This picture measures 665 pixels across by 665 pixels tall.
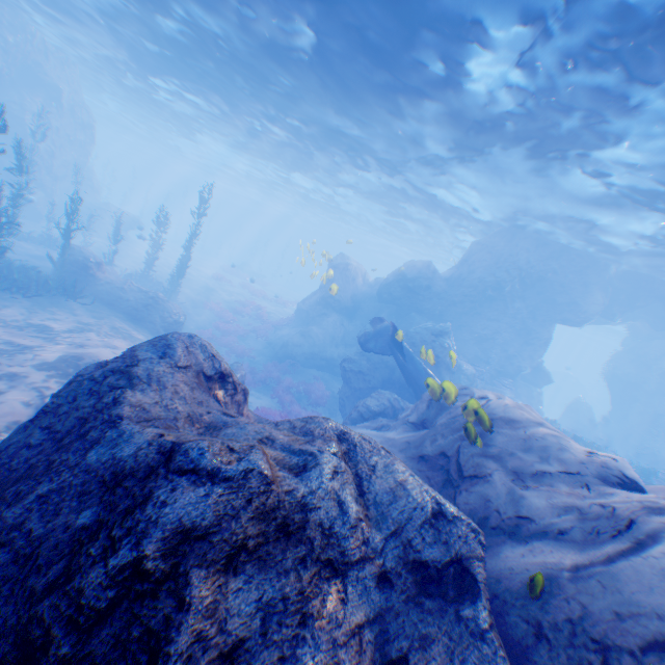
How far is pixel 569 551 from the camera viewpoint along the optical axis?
3.98 metres

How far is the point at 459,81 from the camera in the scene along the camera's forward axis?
35.9 feet

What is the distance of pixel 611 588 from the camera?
3.30 metres

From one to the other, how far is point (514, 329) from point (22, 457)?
26.0 m

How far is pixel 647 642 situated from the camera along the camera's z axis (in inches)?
113

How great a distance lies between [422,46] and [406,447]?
11633mm

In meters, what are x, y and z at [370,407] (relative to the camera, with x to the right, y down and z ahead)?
(1.41, 2.79, 12.32)

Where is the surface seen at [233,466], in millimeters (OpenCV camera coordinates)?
(-808, 1088, 2709)

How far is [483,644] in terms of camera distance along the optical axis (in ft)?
9.94

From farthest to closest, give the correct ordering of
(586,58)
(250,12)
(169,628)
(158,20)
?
1. (158,20)
2. (250,12)
3. (586,58)
4. (169,628)

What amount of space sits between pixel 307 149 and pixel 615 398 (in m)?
33.8

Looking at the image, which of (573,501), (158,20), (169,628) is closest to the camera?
(169,628)

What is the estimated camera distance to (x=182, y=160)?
5666cm

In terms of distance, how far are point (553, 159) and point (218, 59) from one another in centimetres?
1596

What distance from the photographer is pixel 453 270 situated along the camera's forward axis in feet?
76.8

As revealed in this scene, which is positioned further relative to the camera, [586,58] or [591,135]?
[591,135]

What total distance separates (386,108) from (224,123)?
17.1m

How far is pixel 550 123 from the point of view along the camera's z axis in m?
11.1

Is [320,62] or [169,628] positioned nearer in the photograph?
[169,628]

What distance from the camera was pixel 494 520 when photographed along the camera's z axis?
194 inches

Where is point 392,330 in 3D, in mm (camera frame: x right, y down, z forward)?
(2506, -65, 13945)

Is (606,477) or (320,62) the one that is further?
(320,62)

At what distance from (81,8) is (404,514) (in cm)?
2636
